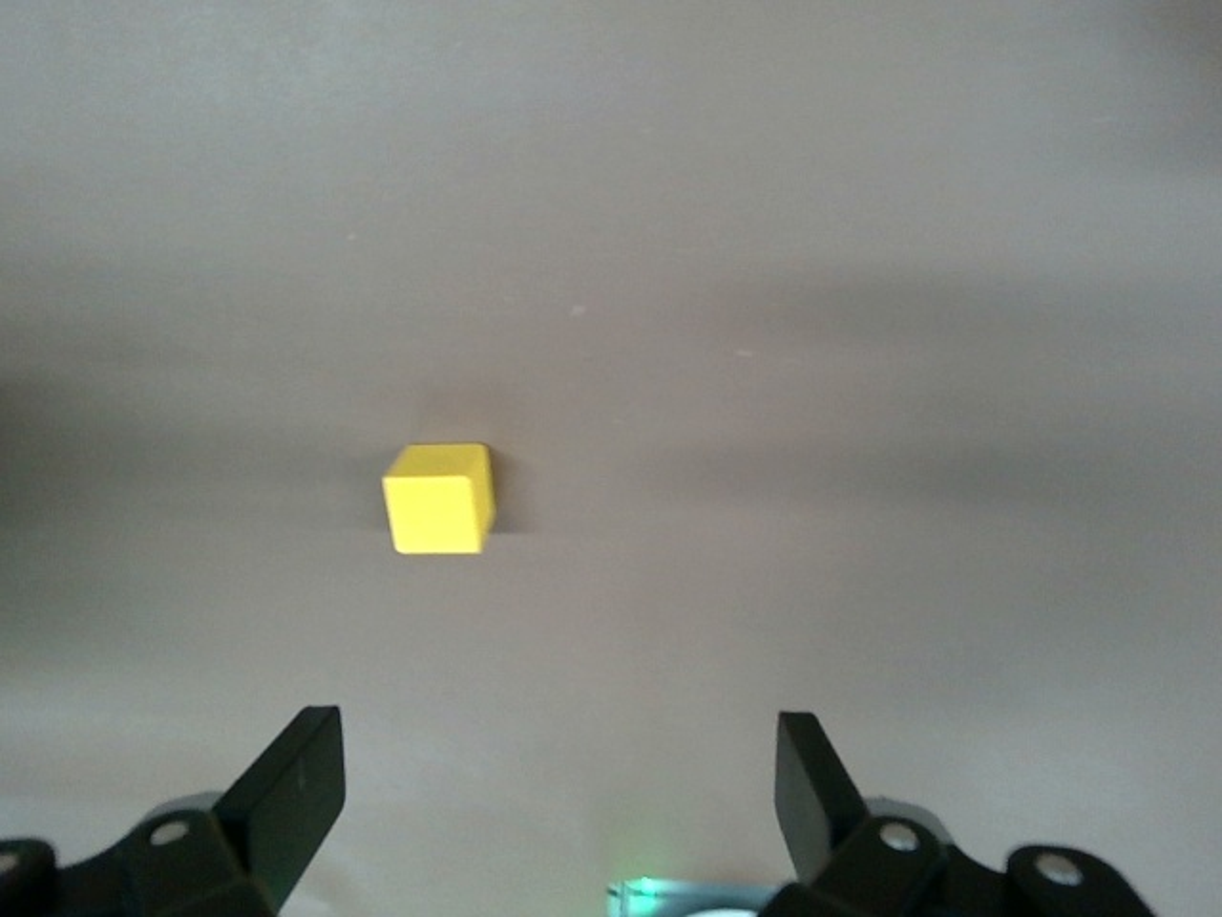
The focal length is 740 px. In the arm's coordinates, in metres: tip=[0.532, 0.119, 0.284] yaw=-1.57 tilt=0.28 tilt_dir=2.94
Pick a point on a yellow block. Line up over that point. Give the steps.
Yellow block: pixel (440, 486)
Spot straight below the gripper: (619, 375)
Error right in the image ~ -0.098 m
Error up in the image ~ -0.050 m
Image right, in the arm's axes = (cos(yaw), sin(yaw)) = (cos(-1.57), sin(-1.57)) = (0.001, -1.000)
Image up, in the arm's axes = (-sin(yaw), cos(yaw)) = (1.000, 0.001)
Move = error right * image right + error up * image up = -0.098 * (0.001, -1.000) + (-0.050) * (1.000, 0.001) = (-0.050, 0.098) m
New position = tip + move = (0.532, 0.119) + (-0.050, 0.098) = (0.482, 0.217) m
Length of the move = sqrt((-0.050)**2 + 0.098**2) = 0.110 m
Lined up already (within 0.02 m)? 0.110 >= 0.02, so no
